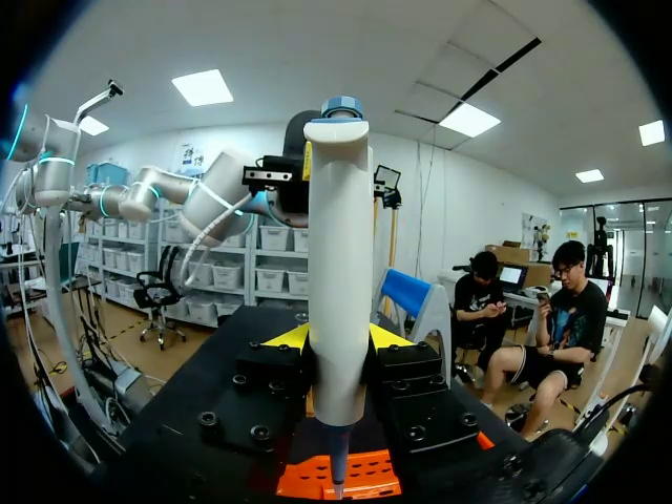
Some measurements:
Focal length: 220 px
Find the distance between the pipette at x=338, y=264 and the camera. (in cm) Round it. 8
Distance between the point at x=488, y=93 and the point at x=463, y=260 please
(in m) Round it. 2.34
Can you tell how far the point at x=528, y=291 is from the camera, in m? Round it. 1.30
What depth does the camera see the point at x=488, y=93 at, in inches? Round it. 57
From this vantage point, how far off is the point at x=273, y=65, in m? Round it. 1.47
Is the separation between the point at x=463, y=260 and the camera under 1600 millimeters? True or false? false
